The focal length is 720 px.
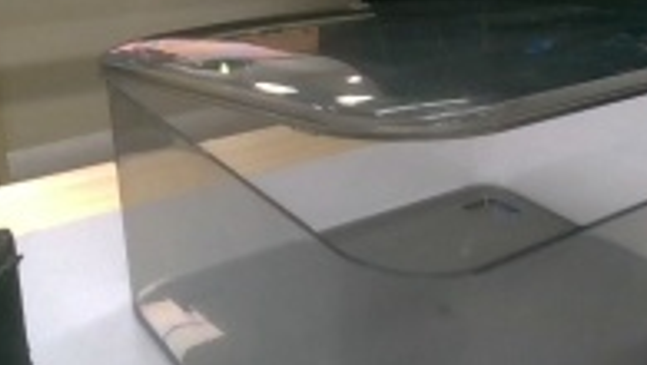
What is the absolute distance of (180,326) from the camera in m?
0.243

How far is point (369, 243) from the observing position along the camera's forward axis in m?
0.349

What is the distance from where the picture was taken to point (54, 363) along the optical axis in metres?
0.255

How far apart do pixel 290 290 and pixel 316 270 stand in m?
0.015

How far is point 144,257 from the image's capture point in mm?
255

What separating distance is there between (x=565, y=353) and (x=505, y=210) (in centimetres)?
20.0

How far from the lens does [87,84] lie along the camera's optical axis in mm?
1496

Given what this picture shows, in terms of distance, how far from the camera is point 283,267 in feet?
0.573

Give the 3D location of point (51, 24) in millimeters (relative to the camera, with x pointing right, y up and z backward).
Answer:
(-538, 311, -1403)

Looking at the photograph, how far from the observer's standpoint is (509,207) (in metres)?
0.387

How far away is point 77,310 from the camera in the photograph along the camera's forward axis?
28.3 cm

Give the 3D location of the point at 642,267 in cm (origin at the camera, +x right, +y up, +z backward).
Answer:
(8.3, -2.2, -19.4)

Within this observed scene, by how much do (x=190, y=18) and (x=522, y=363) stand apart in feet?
4.917

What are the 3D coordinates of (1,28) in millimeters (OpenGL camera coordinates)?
(-613, 293, -1344)

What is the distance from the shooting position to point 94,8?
4.735ft

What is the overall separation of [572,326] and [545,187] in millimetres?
215
